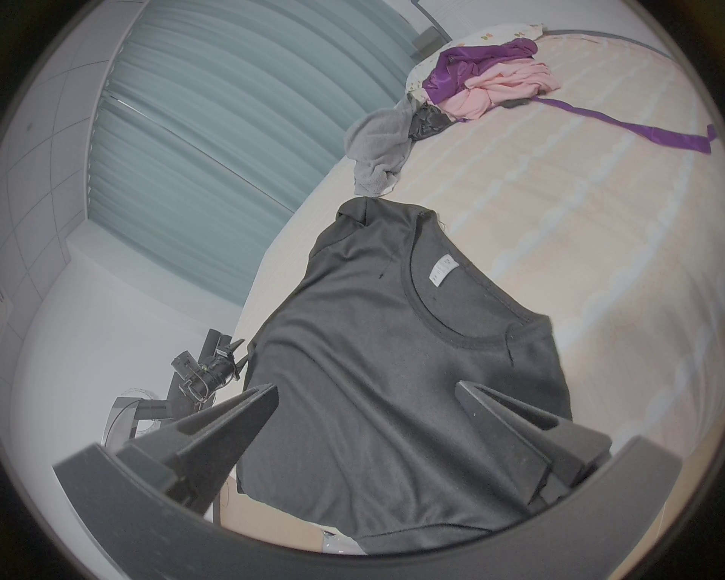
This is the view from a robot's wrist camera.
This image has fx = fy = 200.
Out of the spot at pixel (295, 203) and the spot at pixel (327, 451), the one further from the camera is the spot at pixel (295, 203).
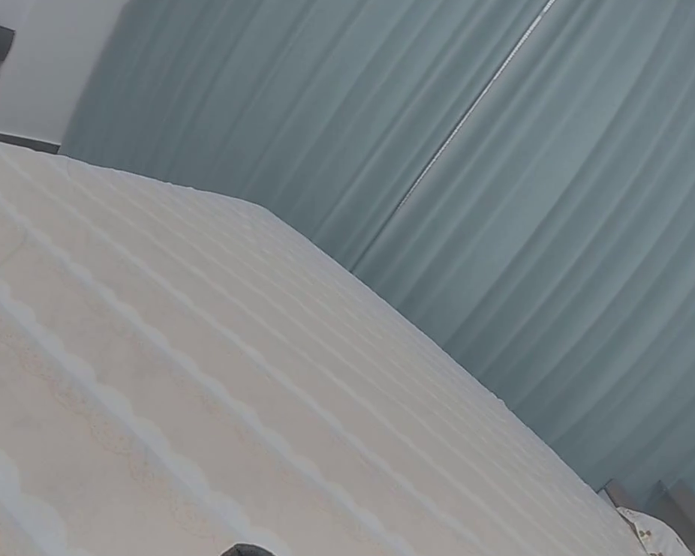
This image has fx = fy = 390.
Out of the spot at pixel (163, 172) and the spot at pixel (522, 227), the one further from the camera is the spot at pixel (163, 172).
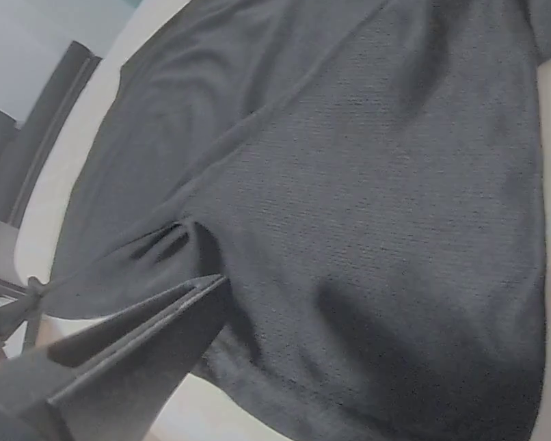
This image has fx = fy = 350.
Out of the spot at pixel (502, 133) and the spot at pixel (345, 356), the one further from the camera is the spot at pixel (345, 356).
